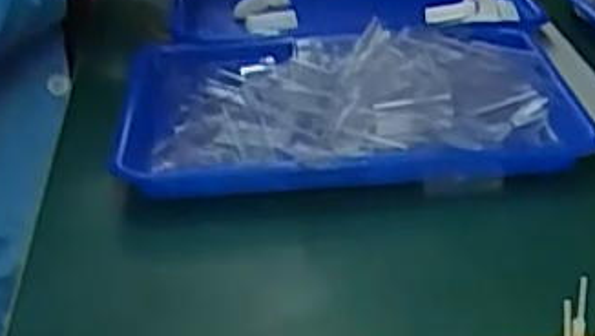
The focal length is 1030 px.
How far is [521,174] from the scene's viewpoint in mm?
711

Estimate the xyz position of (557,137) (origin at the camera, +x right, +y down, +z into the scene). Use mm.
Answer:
(183, -21, 719)

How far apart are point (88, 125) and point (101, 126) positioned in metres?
0.017

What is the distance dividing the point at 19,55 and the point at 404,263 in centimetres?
41.9

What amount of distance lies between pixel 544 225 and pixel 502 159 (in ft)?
0.176

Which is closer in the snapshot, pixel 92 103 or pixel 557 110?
pixel 557 110

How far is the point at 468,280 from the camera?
692 millimetres

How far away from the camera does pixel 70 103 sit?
101.7 centimetres

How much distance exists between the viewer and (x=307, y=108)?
0.742 m

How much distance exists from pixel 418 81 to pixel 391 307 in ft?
0.535

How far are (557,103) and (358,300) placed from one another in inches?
8.05

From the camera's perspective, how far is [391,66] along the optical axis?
78.8 cm

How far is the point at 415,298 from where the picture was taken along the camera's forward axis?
697 millimetres

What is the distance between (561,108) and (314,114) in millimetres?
177

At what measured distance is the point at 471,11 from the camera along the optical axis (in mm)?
957

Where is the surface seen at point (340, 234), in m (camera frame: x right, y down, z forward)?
(0.029, 0.045, 0.689)

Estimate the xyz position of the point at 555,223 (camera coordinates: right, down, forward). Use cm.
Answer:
(17.8, 3.8, 69.7)

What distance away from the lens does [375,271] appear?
2.260 ft

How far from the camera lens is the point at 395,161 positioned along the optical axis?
0.699 m
